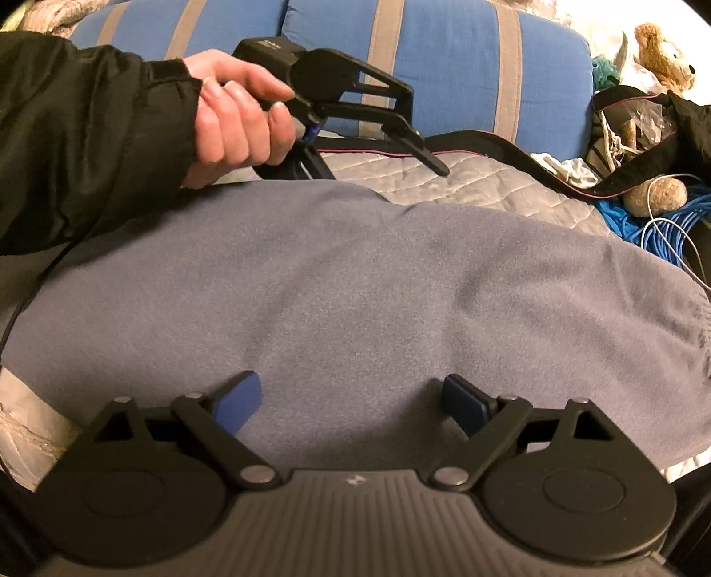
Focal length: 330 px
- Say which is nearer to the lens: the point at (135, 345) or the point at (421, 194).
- The point at (135, 345)
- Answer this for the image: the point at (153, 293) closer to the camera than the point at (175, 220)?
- Yes
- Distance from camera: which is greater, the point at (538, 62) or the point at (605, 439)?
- The point at (538, 62)
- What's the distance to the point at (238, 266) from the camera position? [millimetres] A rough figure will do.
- 179 millimetres
